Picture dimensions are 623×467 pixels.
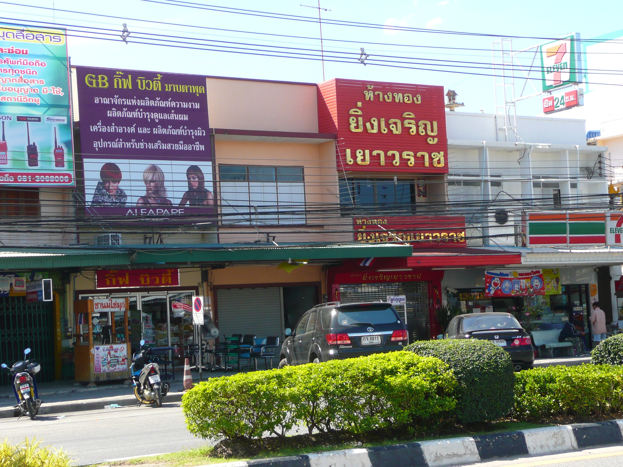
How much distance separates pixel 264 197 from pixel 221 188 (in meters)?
1.45

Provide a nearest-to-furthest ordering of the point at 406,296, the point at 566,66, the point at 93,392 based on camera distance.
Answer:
the point at 93,392 → the point at 406,296 → the point at 566,66

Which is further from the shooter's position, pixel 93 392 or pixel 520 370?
pixel 93 392

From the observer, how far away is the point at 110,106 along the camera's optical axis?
62.7 ft

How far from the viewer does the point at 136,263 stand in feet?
55.6

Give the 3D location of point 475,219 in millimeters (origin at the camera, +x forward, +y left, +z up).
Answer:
(24968, -5863, 512)

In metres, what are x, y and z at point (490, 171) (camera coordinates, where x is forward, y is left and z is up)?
(25.38, -6.51, 2.27)

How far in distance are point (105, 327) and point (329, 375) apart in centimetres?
1154

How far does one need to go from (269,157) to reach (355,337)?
9.73 metres

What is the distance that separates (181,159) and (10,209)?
4.73 meters

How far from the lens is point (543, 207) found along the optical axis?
984 inches

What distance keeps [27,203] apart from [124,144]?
301cm

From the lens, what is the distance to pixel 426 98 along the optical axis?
2358 cm

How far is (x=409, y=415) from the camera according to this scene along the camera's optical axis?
7709 mm

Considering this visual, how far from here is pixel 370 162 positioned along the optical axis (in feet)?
73.5

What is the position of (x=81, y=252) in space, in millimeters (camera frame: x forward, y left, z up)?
(16846, 5584, -467)

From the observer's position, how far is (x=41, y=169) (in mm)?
17870

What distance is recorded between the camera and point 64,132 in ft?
60.0

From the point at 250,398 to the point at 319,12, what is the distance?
62.8ft

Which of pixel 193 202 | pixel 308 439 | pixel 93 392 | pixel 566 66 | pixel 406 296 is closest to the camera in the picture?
pixel 308 439

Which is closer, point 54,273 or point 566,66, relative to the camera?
point 54,273

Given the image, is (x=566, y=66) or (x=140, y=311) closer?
(x=140, y=311)

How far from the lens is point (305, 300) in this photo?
22984 mm
